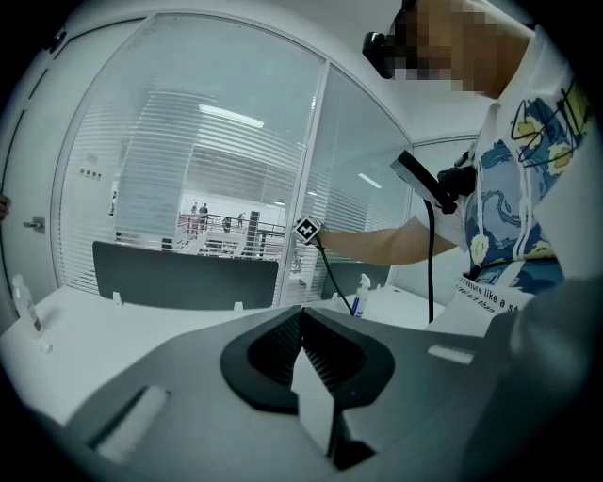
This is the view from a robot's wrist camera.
real distance point 376,286 to point 390,297:
14cm
point 207,308 distance to camera:
49cm
point 336,114 vs point 376,286 closest:
point 336,114
estimated 3D distance, point 336,114 to point 332,199:
55cm
farther item, point 268,291 vs point 332,199:
point 332,199
sensor-to-point 204,169 distance:
46cm
point 390,297 camera distance:
96cm
